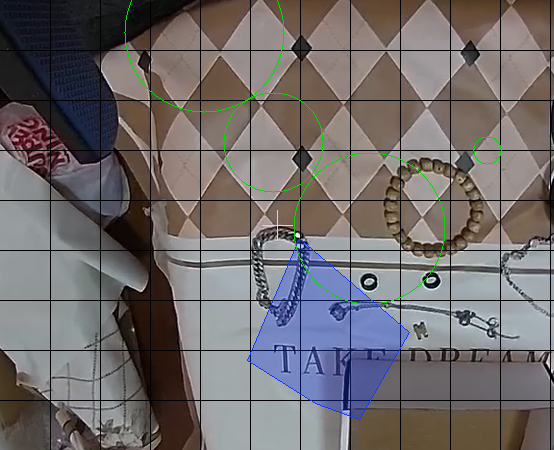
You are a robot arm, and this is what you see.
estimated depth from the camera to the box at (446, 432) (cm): 43.6
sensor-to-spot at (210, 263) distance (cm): 42.4
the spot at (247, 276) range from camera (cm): 42.4
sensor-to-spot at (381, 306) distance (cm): 41.3
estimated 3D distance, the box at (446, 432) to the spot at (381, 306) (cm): 14.7
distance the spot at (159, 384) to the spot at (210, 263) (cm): 68.9
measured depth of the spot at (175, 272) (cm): 43.6
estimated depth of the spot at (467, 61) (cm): 34.8
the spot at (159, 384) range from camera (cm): 101.8
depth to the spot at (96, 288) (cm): 77.5
